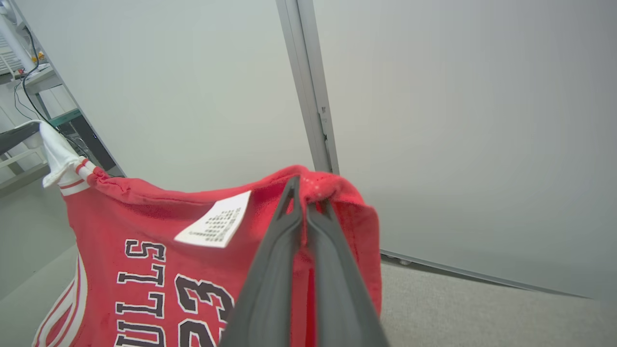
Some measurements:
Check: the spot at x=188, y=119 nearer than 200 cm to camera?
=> yes
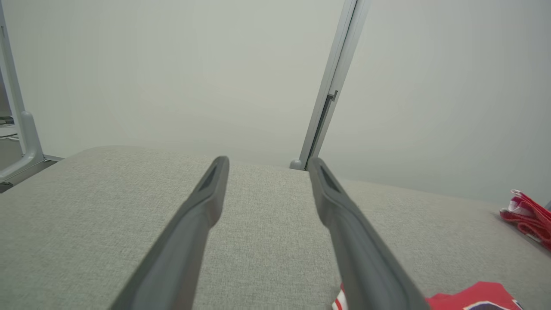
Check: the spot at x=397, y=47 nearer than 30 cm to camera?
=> no
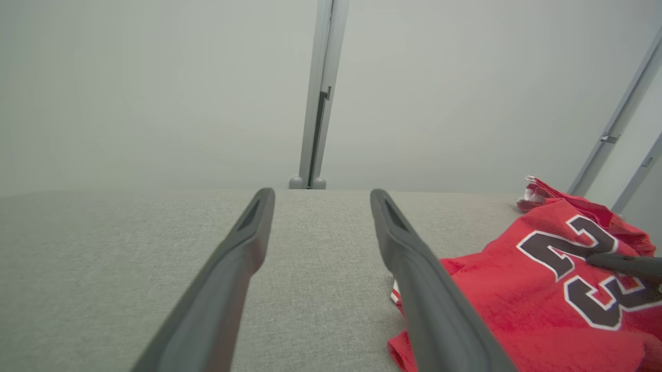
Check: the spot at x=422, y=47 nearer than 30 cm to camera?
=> no
